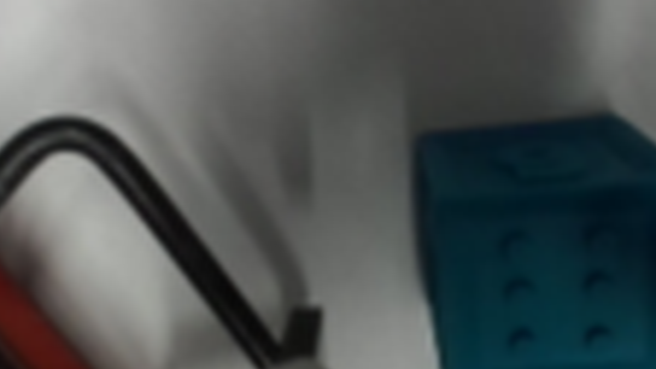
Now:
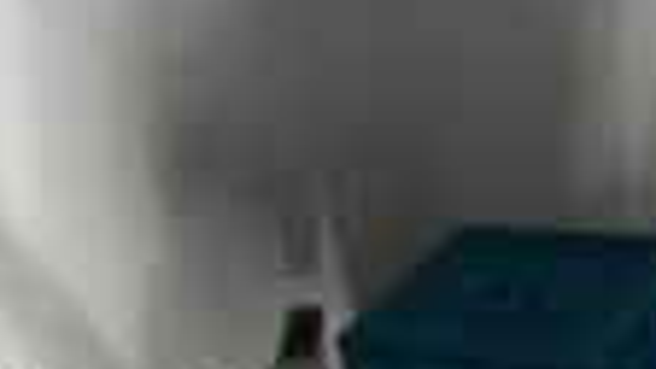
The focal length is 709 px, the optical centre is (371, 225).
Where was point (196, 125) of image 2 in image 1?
[356, 16]
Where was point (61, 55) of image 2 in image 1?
out of view
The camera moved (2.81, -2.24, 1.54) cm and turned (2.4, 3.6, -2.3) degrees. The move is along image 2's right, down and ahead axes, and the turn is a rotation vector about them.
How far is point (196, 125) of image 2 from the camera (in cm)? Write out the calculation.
In image 1: (356, 16)
Lens distortion: small
Corrected for the turn = (356, 16) rotated by (-2.4, -3.6, 2.3) degrees = (319, 46)
Disparity in x = 319 − 196 = 123 px
Pixels from centre = 319 − 371 = -52 px
Depth = (focal length × move right − pixels from centre × move ahead) / disparity = (709 × 2.81 − (-52) × 1.54) / 123 = (1992.29 − (-80.08)) / 123 = 2072.37 / 123 = 16.8 cm
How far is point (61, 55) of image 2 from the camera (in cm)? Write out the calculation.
In image 1: out of view, so can't triangulate
Estimated depth ≈ 16.1 cm
